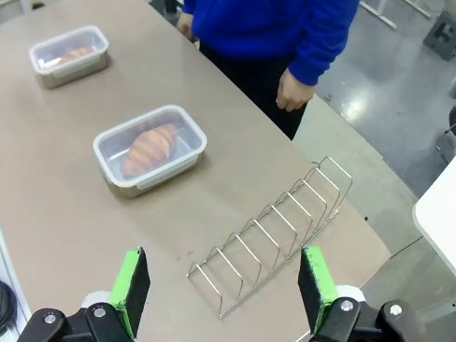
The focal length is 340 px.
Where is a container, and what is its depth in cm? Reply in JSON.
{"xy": [112, 143], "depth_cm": 64.0}
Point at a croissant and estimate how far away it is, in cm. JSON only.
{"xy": [151, 149], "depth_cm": 66.3}
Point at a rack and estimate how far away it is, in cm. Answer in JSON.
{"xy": [236, 266], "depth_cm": 53.6}
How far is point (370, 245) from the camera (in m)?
0.564
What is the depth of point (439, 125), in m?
2.034
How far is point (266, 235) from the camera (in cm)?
57.2
